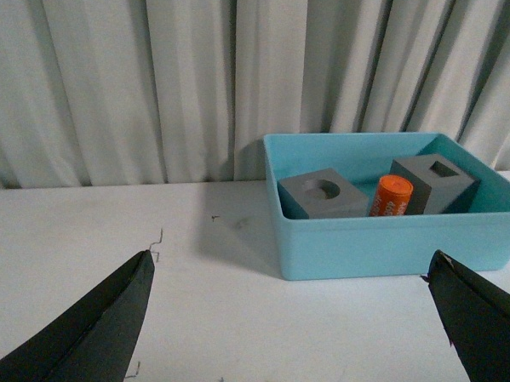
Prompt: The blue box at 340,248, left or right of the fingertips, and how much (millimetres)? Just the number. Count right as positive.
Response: 93

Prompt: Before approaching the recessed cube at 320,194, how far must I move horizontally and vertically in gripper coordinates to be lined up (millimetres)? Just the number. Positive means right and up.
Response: (85, -181)

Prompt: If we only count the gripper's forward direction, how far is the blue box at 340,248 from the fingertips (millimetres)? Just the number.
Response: 230

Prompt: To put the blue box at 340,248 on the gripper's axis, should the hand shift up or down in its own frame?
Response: down

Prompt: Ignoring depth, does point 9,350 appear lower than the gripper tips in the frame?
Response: yes

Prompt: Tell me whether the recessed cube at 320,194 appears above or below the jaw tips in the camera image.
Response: above

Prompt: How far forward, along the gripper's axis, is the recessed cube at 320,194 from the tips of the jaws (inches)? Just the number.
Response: 12.7

